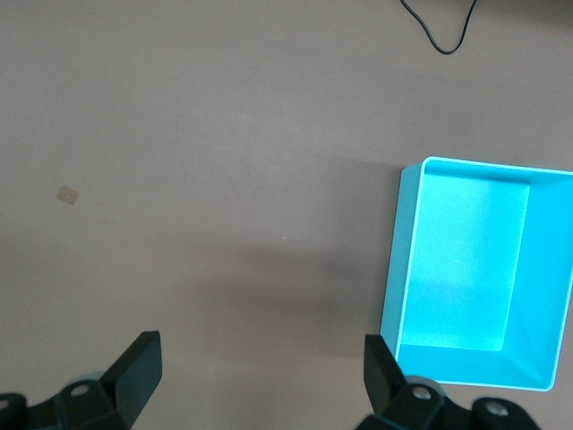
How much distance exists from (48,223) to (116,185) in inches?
5.02

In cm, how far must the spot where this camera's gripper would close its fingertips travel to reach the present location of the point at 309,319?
44.2

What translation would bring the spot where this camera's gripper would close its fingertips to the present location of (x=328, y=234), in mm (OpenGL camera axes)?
(76, 30, -412)

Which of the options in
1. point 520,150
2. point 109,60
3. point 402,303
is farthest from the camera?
point 520,150

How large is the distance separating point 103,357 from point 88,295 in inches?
4.35

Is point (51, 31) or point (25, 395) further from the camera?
point (25, 395)

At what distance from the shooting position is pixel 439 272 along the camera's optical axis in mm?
583

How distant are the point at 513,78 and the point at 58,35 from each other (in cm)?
73.0

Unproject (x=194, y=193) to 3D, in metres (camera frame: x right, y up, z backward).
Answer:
(-0.152, 0.036, -0.562)

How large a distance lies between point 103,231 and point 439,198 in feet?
1.818

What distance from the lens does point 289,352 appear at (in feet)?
1.940

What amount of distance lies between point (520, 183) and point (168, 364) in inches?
26.19

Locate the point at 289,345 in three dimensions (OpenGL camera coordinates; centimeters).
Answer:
(0.2, -22.0, -59.0)

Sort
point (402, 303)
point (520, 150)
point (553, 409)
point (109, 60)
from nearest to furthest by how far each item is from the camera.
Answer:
point (402, 303), point (109, 60), point (520, 150), point (553, 409)

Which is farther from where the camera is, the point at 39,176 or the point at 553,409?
the point at 553,409

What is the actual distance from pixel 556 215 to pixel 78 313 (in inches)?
30.67

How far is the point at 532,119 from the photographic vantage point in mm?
572

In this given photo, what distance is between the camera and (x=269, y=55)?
0.547 meters

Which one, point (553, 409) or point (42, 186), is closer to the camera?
point (42, 186)

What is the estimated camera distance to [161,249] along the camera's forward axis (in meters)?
0.568

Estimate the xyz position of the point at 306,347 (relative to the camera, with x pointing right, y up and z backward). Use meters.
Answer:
(0.031, -0.224, -0.592)

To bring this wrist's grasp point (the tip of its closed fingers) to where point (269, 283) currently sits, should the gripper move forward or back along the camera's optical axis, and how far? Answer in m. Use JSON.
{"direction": "forward", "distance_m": 0.416}

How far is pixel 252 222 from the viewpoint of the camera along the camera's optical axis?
0.569m

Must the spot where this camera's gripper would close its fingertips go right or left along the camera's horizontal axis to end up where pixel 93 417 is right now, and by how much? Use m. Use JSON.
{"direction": "left", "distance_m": 0.043}

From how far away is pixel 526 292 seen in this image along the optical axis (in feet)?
1.841

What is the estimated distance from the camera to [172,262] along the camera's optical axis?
570 millimetres

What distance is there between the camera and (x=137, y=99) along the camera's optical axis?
0.545 metres
